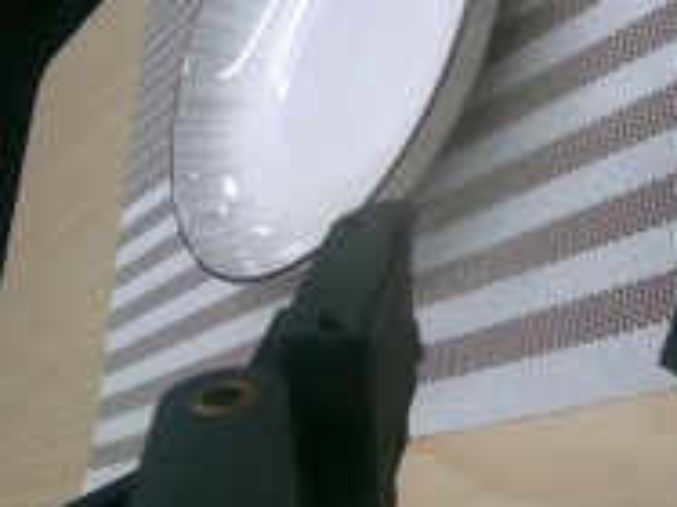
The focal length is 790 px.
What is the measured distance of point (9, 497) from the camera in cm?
50.3

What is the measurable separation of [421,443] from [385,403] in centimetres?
15.4

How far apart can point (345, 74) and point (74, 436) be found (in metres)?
0.26

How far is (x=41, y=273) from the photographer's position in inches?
21.72

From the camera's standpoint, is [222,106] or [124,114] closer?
[222,106]

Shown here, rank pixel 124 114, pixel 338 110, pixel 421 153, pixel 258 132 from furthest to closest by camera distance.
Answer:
pixel 124 114 → pixel 258 132 → pixel 338 110 → pixel 421 153

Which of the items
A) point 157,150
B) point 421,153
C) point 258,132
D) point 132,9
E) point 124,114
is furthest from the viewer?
point 132,9

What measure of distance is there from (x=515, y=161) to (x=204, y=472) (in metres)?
0.17

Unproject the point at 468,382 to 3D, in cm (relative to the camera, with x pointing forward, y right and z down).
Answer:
(21.9, 3.7, 3.6)

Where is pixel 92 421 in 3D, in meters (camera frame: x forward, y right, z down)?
(0.431, -0.121, 0.084)

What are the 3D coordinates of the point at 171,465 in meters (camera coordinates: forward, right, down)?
(0.067, -0.013, 0.017)

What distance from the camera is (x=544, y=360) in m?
0.20

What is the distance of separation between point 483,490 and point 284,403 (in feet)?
0.50

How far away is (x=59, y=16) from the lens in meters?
1.40

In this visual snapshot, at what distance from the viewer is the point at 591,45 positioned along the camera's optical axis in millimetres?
205

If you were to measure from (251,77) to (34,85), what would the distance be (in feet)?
3.83

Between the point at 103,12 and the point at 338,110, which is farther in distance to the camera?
the point at 103,12

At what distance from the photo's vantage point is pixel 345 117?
0.977ft

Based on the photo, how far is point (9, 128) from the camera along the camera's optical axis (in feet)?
4.48

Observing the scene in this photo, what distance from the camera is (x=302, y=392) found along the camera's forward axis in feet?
0.26

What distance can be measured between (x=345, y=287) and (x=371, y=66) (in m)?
0.22

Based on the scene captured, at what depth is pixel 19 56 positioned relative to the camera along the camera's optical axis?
137.7 centimetres

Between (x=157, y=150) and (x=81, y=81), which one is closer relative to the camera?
(x=157, y=150)
